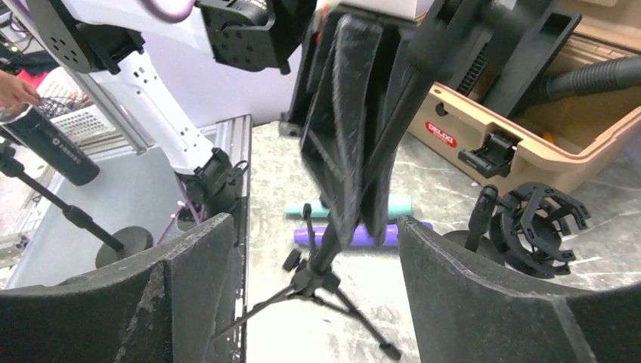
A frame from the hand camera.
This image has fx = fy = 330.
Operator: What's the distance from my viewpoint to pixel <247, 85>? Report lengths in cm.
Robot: 81.8 centimeters.
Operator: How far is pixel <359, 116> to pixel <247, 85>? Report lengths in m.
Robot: 0.698 meters.
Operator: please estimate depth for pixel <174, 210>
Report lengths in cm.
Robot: 69.7 centimeters.
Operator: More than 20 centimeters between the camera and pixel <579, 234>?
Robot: Yes.
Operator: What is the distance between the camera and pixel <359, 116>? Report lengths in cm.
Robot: 18.5 centimeters.
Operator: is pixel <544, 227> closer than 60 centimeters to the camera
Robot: Yes.
